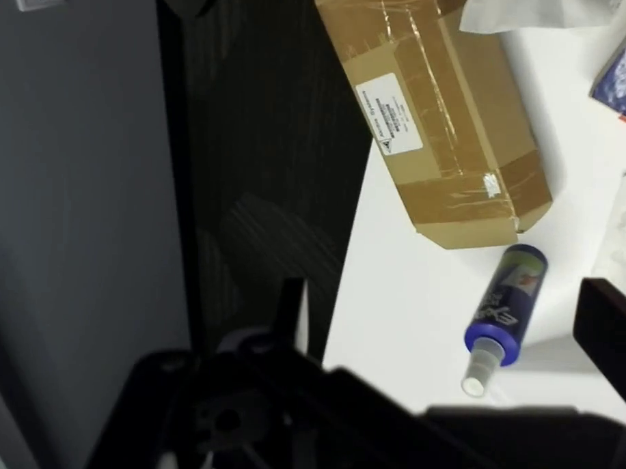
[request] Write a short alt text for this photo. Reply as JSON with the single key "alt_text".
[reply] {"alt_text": "A taped cardboard box and a purple-blue bottle on a white surface, with dark gripper parts in the foreground"}
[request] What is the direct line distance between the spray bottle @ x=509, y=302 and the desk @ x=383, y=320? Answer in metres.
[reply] 0.28 meters
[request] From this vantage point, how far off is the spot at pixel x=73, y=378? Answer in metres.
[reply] 1.87 meters
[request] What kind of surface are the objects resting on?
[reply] They are resting on a plain white surface, like a tabletop.
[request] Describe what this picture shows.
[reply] Seen from a gripper's camera, a white tabletop holds a taped cardboard box with a white label, a purple-blue bottle with a pale cap and some clear plastic, beside a dark floor area.
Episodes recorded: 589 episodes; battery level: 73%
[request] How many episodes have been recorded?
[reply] 589 episodes have been recorded.
